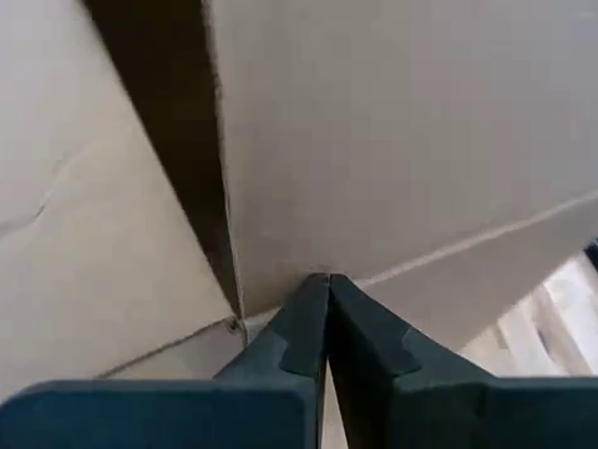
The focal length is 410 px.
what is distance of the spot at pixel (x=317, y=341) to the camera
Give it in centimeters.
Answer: 6.8
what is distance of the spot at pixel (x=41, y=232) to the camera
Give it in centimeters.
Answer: 12.6
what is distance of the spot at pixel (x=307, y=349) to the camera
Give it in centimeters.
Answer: 6.5
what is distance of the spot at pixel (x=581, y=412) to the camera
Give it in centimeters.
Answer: 3.5
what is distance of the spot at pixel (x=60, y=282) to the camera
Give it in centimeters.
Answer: 12.4
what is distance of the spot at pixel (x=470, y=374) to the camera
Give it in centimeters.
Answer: 5.8
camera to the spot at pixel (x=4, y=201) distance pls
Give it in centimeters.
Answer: 12.5
